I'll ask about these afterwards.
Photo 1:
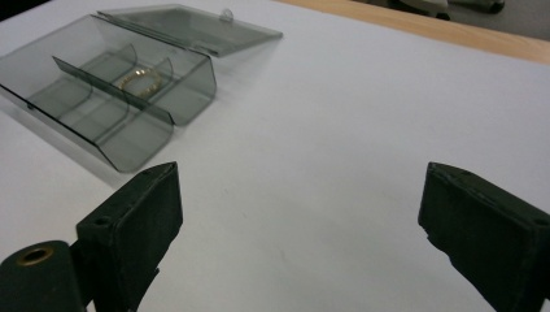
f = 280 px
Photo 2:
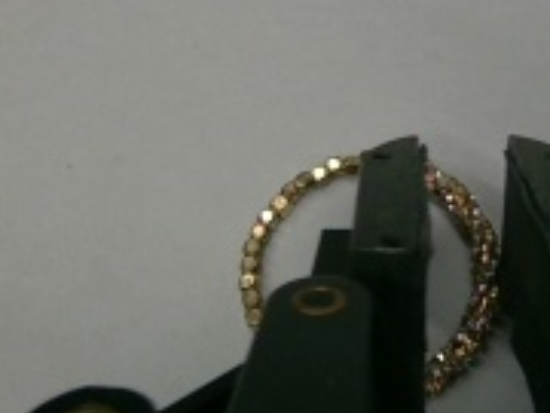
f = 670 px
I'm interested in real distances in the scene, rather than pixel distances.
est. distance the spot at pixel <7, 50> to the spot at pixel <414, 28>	82 millimetres
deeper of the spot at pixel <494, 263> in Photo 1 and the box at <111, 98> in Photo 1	the box at <111, 98> in Photo 1
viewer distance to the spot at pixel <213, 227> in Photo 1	199 millimetres
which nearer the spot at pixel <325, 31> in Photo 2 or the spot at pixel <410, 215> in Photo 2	the spot at pixel <410, 215> in Photo 2
